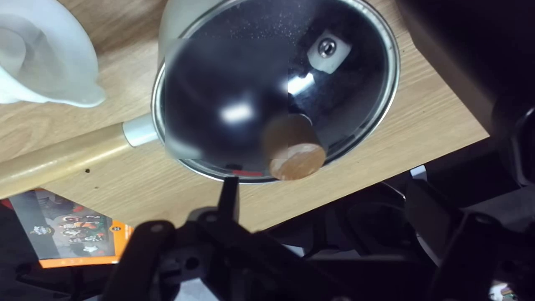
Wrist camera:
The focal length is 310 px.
would the knob be more than 0.6 inches across
True or false? true
Which is further off, the lid or the knob? The lid is the farther one.
